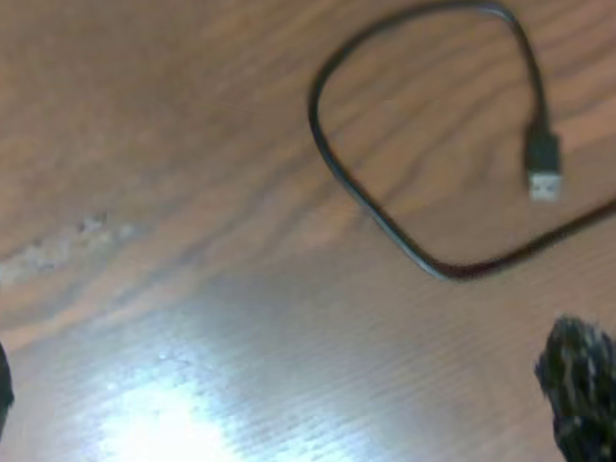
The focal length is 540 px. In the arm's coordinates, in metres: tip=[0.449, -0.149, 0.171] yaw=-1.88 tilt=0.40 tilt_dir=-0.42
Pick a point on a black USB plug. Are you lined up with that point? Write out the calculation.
Black USB plug: at (544, 142)
Where the gripper would land: (244, 241)
Offset right in the picture: about 0.153 m
Offset up in the picture: about 0.052 m
Picture right, in the arm's axes = (cos(yaw), sin(yaw)) = (cos(-1.88), sin(-1.88)) = (-0.304, -0.953)
Picture up, in the arm's axes = (-sin(yaw), cos(yaw)) = (0.953, -0.304)
Move = offset right * picture right + offset up * picture up = 0.153 * (-0.304, -0.953) + 0.052 * (0.953, -0.304) = (0.003, -0.162) m
Target = tip + move = (0.449, -0.149) + (0.003, -0.162) = (0.452, -0.311) m
Distance to move = sqrt(0.003^2 + (-0.162)^2) = 0.162 m
Lined up (within 0.02 m)? 0.162 >= 0.02, so no
